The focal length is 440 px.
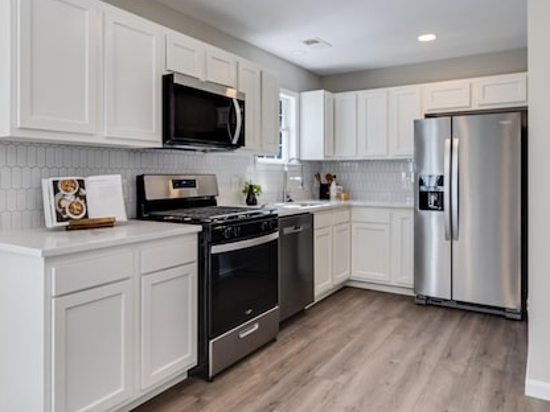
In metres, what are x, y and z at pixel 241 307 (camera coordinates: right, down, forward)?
(-0.22, 0.65, 2.87)

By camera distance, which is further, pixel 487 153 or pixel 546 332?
pixel 487 153

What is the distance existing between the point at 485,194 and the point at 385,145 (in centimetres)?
131

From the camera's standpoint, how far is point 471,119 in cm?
378

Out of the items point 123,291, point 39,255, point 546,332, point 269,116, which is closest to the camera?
point 39,255

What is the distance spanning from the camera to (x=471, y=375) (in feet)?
9.19

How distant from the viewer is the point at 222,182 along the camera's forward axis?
12.7 feet

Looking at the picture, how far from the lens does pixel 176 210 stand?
3.15 m

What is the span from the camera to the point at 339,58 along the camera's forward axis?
4.71m

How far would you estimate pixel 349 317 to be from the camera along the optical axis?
387 cm

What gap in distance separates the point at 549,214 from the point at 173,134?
2222 mm

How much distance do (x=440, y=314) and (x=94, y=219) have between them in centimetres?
305

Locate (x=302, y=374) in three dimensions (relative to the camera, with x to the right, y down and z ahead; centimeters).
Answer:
(16, 103, 278)

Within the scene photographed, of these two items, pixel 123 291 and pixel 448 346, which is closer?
pixel 123 291

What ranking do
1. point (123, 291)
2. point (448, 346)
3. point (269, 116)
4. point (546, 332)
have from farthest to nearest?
point (269, 116), point (448, 346), point (546, 332), point (123, 291)

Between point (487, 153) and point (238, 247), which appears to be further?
point (487, 153)

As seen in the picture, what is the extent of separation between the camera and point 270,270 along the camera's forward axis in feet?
10.5

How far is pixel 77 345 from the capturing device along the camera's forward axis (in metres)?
1.92

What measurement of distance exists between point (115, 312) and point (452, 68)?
14.1ft

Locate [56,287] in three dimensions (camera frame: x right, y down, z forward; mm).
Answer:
(-909, 335, 1805)

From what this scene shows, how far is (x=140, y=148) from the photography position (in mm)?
2887

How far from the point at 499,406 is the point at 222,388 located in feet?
4.91

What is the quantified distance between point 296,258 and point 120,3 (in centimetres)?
231
